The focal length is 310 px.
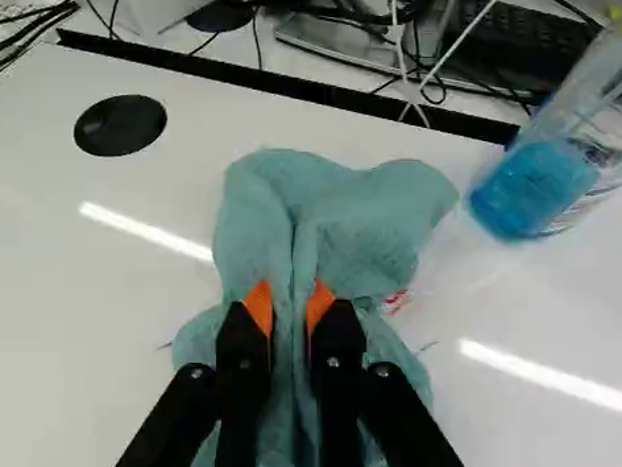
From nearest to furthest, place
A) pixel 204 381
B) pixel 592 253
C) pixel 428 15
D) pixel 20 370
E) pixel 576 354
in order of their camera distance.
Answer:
pixel 204 381
pixel 20 370
pixel 576 354
pixel 592 253
pixel 428 15

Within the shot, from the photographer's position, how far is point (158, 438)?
0.094m

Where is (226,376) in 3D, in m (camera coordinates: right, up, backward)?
(-0.033, -0.056, -0.119)

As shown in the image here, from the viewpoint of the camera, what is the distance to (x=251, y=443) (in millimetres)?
95

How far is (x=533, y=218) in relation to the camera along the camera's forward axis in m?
0.232

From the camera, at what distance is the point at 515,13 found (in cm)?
38.5

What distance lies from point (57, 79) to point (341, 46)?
0.326 m

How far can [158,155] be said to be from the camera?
0.283 m

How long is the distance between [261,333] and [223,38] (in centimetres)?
38.6

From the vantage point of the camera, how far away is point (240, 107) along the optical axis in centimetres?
32.3

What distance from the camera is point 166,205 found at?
256mm

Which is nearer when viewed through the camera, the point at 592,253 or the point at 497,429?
the point at 497,429

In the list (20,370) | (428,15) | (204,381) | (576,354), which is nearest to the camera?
(204,381)

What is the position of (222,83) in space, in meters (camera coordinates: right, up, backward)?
(-0.099, 0.165, -0.341)

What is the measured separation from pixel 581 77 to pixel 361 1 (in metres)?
0.334

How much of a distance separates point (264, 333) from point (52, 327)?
0.174 m

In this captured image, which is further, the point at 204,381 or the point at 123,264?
the point at 123,264

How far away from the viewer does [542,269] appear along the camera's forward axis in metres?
0.250

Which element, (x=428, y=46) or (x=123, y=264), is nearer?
(x=123, y=264)

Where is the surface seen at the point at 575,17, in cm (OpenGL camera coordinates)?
(35.8, 29.3, -44.7)

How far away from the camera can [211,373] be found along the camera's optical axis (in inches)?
4.80

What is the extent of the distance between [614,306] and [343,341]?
0.772 feet

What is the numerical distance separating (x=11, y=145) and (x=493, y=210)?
1.429 feet
